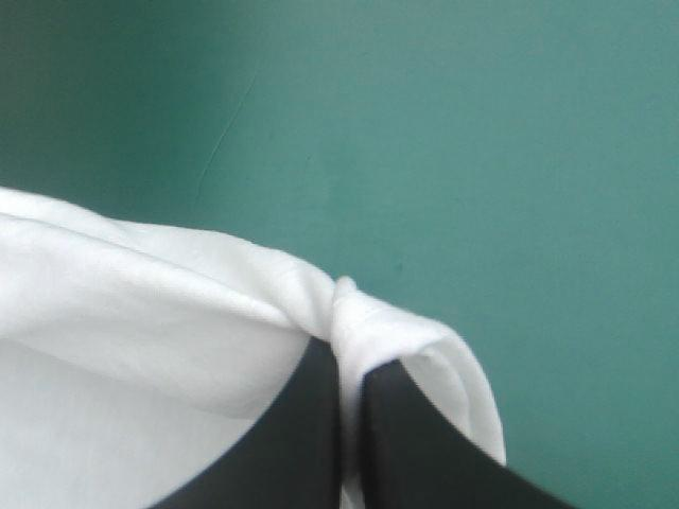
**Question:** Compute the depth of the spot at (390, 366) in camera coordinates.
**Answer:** Somewhere near 3.9 inches.

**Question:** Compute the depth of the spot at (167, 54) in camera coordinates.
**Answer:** Somewhere near 10.4 inches.

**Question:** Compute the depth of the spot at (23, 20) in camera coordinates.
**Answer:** Somewhere near 10.4 inches.

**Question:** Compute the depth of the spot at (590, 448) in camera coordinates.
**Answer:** Somewhere near 9.1 inches.

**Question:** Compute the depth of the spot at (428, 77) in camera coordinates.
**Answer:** Somewhere near 10.4 inches.

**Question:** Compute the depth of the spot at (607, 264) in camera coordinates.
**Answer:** Somewhere near 9.8 inches.

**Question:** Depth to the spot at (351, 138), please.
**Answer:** It's roughly 10.1 inches from the lens.

